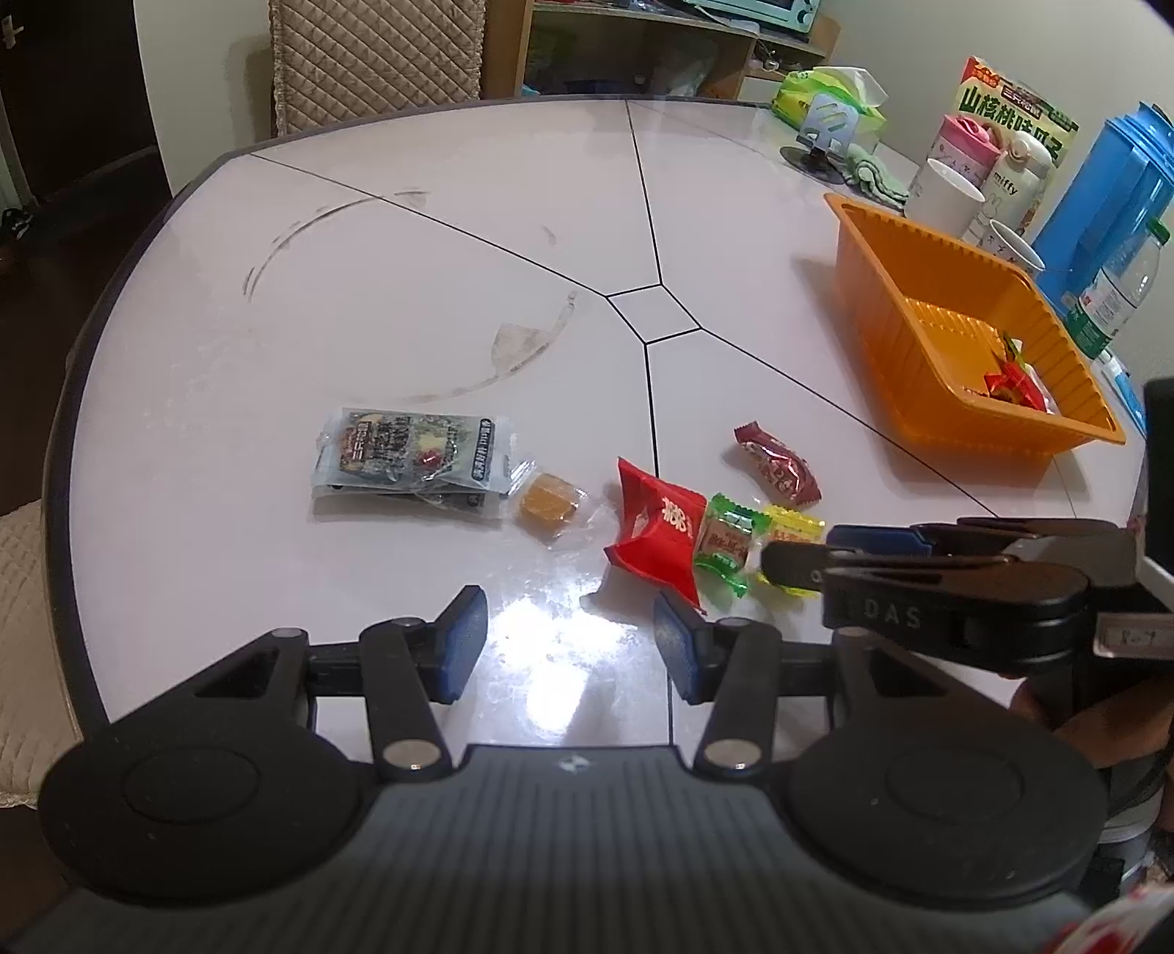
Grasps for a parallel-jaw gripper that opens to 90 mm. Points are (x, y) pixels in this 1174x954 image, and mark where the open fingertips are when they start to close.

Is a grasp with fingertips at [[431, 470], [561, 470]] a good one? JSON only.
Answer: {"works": false, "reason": "finger_hits_object"}

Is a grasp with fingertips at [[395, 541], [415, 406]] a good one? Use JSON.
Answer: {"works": true}

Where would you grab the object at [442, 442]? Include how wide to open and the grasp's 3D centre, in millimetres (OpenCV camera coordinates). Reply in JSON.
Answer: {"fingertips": [[398, 536], [420, 409]], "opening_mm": 68, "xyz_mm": [-74, 2, 240]}

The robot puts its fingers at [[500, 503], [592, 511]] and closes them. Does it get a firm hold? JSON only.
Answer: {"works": false, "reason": "blocked"}

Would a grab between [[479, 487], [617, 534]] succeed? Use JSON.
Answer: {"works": false, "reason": "blocked"}

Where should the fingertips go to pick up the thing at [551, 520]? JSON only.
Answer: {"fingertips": [[523, 570], [569, 452]]}

